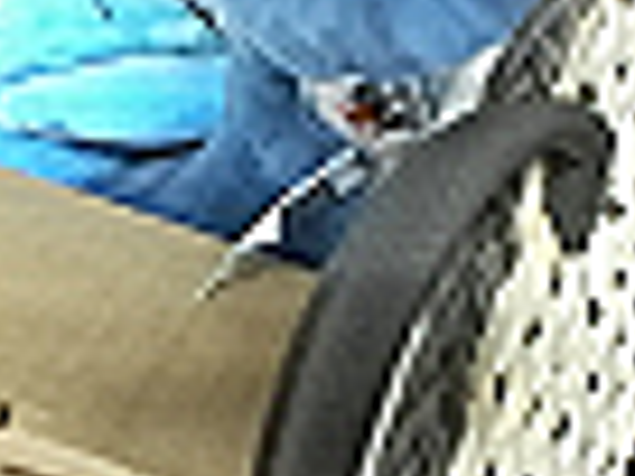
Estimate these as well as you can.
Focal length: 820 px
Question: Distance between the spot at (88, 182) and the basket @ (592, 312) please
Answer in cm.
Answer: about 16.9 cm

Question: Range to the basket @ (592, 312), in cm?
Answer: about 20.9 cm

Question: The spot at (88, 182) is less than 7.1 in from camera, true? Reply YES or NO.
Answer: NO

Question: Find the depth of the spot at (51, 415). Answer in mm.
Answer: about 150 mm

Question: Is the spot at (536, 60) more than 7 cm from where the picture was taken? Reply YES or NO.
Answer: YES

